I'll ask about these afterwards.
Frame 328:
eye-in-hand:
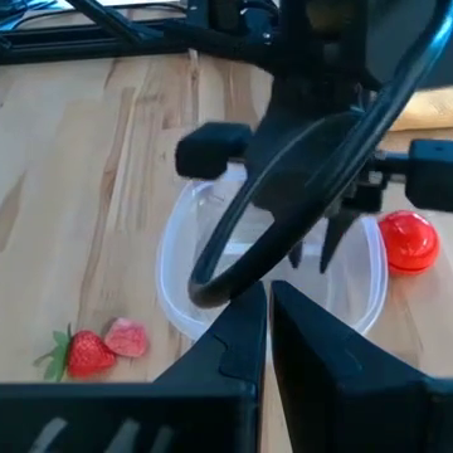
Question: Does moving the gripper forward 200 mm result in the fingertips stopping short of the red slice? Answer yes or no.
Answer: No

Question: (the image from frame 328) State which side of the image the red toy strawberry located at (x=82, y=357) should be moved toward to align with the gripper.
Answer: Right

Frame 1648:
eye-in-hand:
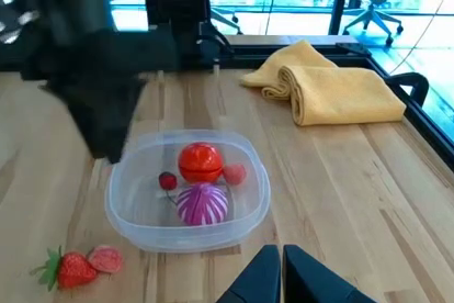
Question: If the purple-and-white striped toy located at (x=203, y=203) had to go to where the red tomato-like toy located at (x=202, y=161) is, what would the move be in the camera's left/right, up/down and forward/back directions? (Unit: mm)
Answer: Left: 6 mm, up: 49 mm, forward: 35 mm

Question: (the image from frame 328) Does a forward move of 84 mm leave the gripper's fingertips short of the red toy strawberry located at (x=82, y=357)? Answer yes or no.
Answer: Yes

